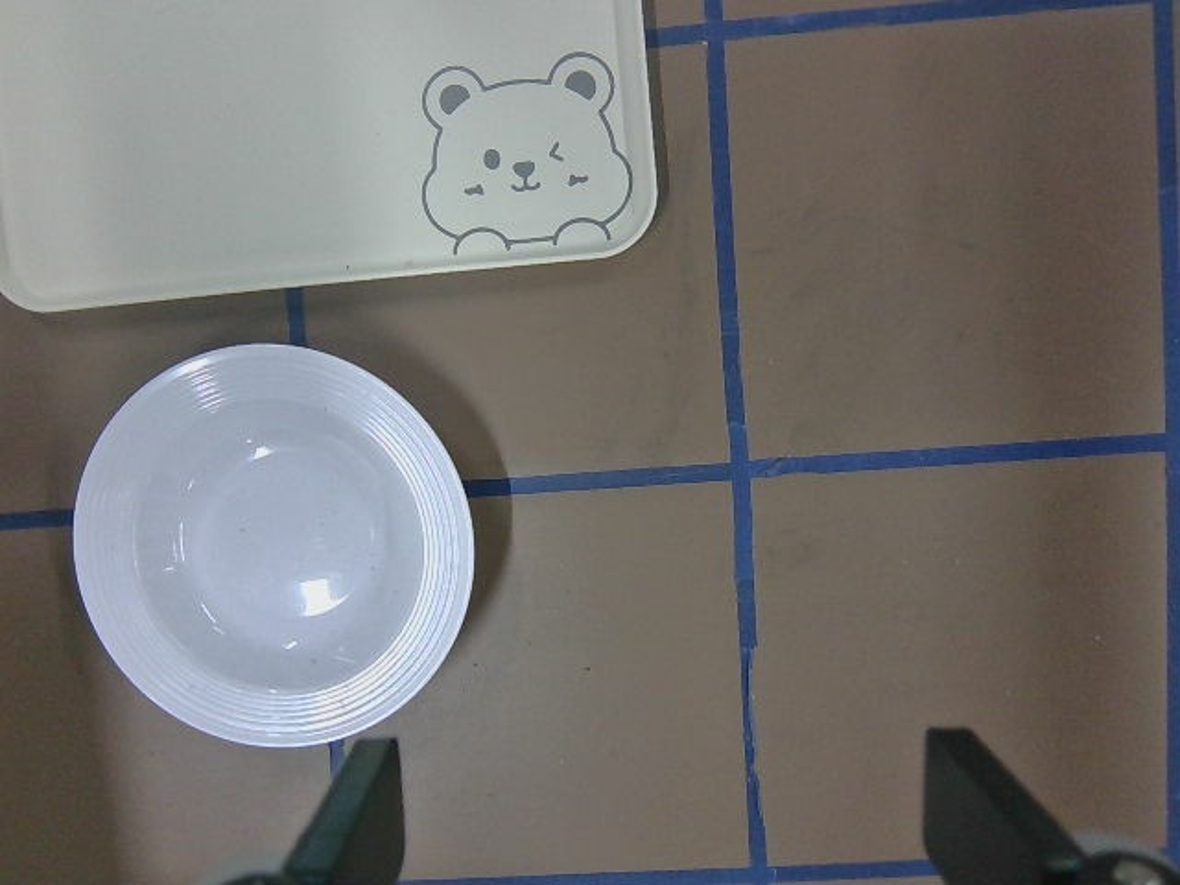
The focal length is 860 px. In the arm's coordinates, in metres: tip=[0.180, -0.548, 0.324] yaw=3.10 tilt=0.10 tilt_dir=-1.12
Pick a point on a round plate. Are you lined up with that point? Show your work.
Round plate: pixel (277, 552)
Where the gripper would land: (646, 532)
Offset right in the image: about -0.213 m
Offset up in the image: about -0.007 m
Image right, in the arm's axes = (cos(yaw), sin(yaw)) = (cos(3.10), sin(3.10)) = (-0.999, 0.042)
Image up, in the arm's axes = (-sin(yaw), cos(yaw)) = (-0.042, -0.999)
Move = offset right * image right + offset up * image up = -0.213 * (-0.999, 0.042) + (-0.007) * (-0.042, -0.999) = (0.213, -0.002) m
Target = tip + move = (0.180, -0.548) + (0.213, -0.002) = (0.393, -0.550) m
Length of the move = sqrt(0.213^2 + (-0.002)^2) = 0.213 m
Lined up (within 0.02 m)? 0.213 >= 0.02, so no
